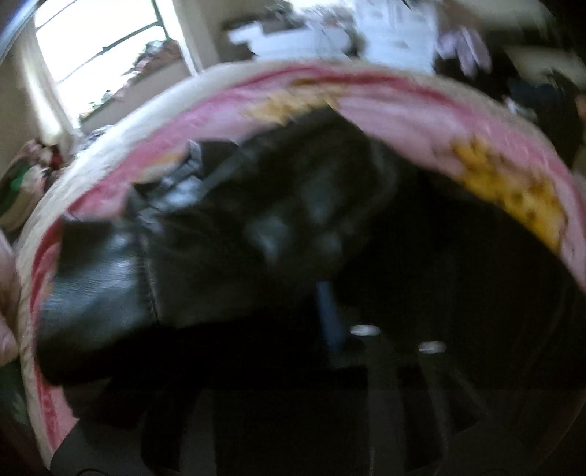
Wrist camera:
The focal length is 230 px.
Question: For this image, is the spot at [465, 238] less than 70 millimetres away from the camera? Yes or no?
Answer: No.

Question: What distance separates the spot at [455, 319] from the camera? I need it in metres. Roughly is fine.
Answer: Roughly 0.12 metres from the viewpoint.

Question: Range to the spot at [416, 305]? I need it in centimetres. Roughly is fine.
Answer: It's roughly 13 centimetres from the lens.

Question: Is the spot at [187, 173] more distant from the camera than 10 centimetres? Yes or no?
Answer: Yes.

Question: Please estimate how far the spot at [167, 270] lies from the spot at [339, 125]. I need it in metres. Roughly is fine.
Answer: About 0.24 metres.

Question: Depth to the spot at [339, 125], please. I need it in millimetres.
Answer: It's about 241 millimetres away.

